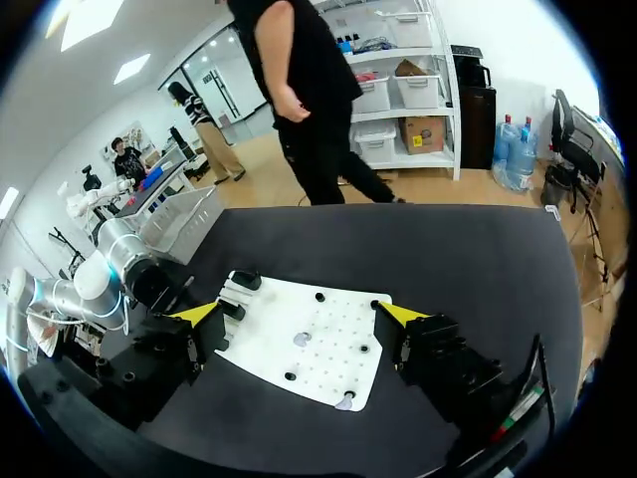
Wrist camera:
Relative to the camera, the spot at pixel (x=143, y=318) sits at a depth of 1.4 ft.
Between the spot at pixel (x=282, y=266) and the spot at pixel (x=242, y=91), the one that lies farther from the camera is the spot at pixel (x=242, y=91).
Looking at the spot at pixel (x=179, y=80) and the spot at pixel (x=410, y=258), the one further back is the spot at pixel (x=179, y=80).
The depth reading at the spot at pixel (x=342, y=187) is 5.8 ft.
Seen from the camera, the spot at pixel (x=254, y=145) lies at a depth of 11.3 ft.
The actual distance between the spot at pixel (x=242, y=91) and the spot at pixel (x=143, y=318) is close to 13.1 ft.
